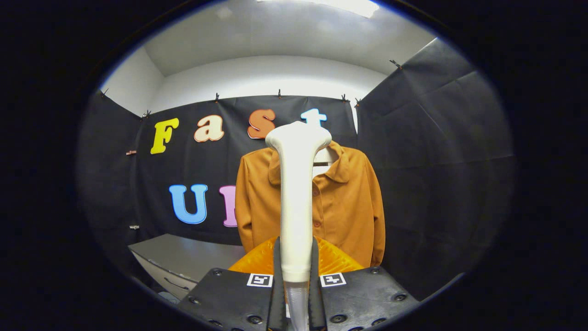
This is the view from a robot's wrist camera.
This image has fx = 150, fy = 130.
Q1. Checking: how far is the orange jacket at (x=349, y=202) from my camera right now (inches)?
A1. Approx. 16.0 in

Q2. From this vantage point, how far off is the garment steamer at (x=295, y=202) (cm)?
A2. Approx. 12.7 cm

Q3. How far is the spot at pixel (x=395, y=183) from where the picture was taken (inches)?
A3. Approx. 29.0 in

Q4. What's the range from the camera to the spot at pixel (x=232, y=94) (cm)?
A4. Approx. 99.8 cm

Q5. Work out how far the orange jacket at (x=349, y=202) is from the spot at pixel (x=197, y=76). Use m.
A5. Approx. 1.860 m

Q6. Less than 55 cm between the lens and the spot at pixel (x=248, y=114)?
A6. No

